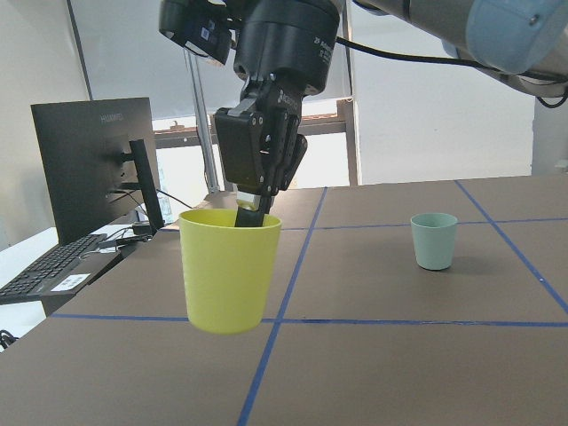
Which way would a fan aimed from the green cup at x=435, y=230 at the yellow cup at x=227, y=261 push the air, left or right as seen by the camera?

left

If the green cup at x=435, y=230 and the yellow cup at x=227, y=261 traded places, would the green cup at x=435, y=230 end up to the left or right of the yellow cup at x=227, y=261?

left

Suppose a person claims the yellow cup at x=227, y=261 is farther from the lens than the green cup at x=435, y=230. Is that person wrong or right?

wrong

If the two objects were actually the same size, which would look smaller in the image, the green cup at x=435, y=230 or the yellow cup at x=227, y=261?

the green cup

